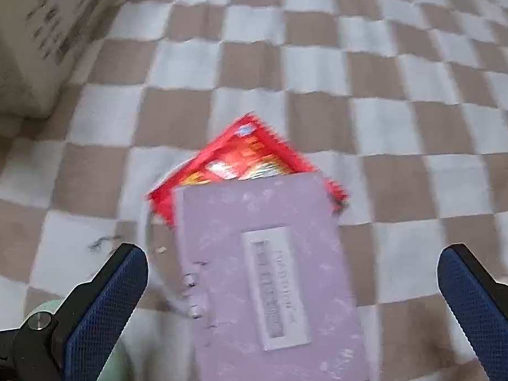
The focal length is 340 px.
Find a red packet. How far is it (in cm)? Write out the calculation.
Pixel: (246, 150)
Opposite edges: (148, 193), (284, 141)
Apparent size = sqrt((284 - 148)^2 + (193 - 141)^2) = 146 px
Actual size: about 6.6 cm
Distance from the camera = focal length * actual size / apparent size = 340 * 6.6 / 146 = 15.4 cm
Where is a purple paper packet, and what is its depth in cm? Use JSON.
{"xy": [277, 333], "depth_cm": 11.6}
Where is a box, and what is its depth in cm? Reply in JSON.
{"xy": [24, 22], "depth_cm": 11.4}
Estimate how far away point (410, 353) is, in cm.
12.4
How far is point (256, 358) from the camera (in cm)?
11.1
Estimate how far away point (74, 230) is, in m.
0.128
